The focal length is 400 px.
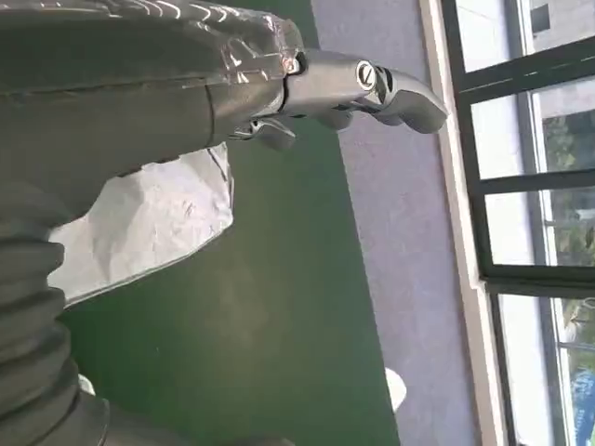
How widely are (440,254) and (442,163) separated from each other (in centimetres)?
54.4

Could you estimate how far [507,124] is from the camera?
2.279 metres

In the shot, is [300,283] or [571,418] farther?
[571,418]

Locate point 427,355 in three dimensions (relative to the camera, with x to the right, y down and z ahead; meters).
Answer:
(0.694, 0.710, 2.064)

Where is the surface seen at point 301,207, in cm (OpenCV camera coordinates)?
(0.7, -2.1, 56.1)

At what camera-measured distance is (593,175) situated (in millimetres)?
2004

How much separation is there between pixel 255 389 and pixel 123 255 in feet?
0.997

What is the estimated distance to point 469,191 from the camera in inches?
95.68

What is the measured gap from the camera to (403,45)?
2075mm

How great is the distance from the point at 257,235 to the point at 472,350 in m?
2.364

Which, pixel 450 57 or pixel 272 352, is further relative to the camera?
pixel 450 57

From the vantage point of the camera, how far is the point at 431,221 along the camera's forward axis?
2.173 meters

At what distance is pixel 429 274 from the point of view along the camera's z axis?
211.9cm

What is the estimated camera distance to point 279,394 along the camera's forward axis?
0.512 metres

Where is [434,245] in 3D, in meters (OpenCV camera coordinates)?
(0.774, 0.129, 2.181)

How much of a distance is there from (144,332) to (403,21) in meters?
2.178

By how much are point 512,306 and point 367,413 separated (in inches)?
90.08

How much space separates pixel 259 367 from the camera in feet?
1.619

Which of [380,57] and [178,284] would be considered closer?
[178,284]

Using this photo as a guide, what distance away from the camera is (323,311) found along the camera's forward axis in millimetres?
582

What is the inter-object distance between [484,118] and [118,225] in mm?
2508
